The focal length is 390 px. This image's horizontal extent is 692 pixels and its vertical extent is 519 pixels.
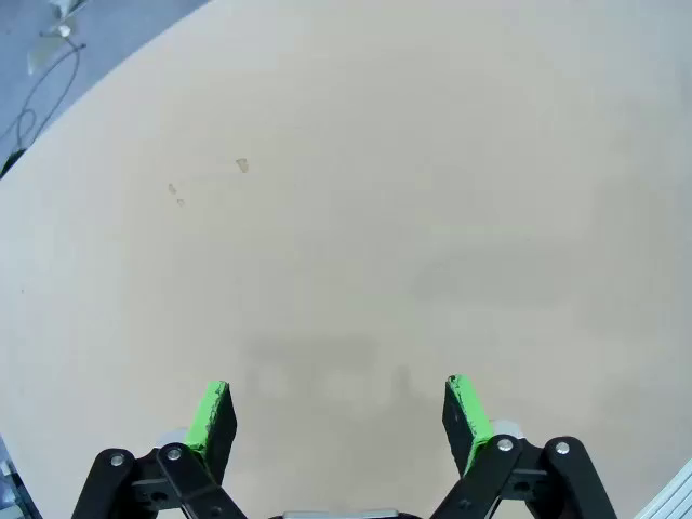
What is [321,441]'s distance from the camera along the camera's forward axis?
251 millimetres

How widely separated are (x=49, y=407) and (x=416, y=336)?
0.334m

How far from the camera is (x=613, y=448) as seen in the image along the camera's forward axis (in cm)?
21.1

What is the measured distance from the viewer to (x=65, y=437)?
0.900ft

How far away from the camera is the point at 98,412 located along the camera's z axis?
0.275 m

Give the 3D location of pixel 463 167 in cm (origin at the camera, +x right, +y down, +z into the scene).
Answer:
(9.0, -7.2, 26.6)

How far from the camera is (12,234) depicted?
317 mm

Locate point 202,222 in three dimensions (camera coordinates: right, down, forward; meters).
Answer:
(-0.104, -0.035, 0.290)

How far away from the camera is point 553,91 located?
248 mm

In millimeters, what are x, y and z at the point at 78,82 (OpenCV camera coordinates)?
(-1012, -724, 1177)

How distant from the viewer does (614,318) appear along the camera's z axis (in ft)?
0.755

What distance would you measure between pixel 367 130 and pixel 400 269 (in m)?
0.110

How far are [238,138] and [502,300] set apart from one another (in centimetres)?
23.4

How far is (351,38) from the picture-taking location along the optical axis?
30.2 cm

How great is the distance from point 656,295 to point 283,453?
0.298 metres

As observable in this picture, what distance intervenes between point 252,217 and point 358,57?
16.2cm

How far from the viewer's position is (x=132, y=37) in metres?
1.161

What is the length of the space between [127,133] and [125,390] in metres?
0.230
